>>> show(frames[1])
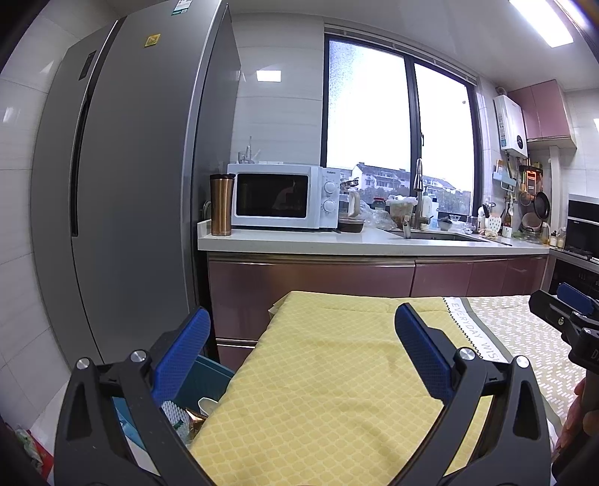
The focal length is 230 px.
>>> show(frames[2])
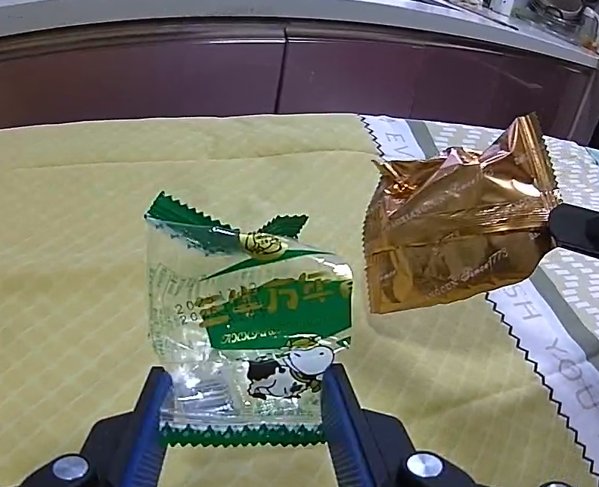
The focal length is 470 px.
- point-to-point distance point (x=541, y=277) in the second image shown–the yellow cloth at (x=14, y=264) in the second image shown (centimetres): 34.1
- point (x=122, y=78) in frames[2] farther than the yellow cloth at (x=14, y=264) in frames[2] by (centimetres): 34.6
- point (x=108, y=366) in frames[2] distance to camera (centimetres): 18.3
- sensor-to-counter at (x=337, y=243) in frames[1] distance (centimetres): 72.1
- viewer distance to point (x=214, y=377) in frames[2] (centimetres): 11.9
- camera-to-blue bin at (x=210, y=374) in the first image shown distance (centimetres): 32.0
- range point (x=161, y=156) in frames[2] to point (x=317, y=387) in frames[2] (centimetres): 25.4
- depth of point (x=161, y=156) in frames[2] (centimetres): 32.7
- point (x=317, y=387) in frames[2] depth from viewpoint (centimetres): 12.0
